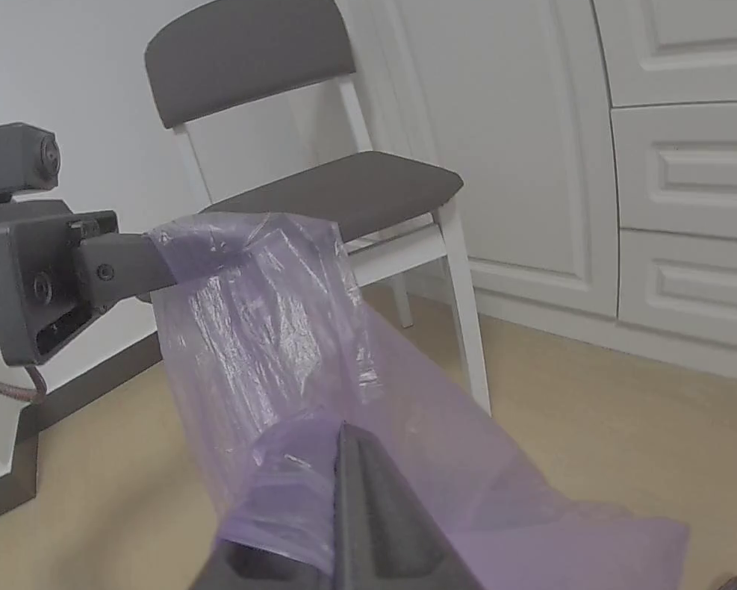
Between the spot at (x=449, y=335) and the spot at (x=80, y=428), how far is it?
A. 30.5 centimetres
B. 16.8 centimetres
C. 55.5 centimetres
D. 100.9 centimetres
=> D. 100.9 centimetres
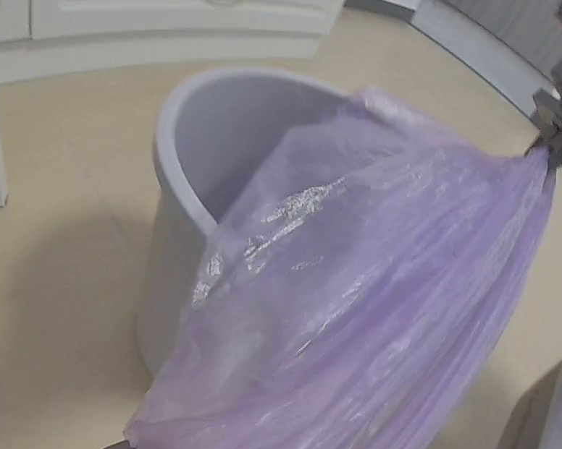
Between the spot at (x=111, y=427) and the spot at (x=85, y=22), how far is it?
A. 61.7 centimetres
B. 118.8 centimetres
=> A. 61.7 centimetres
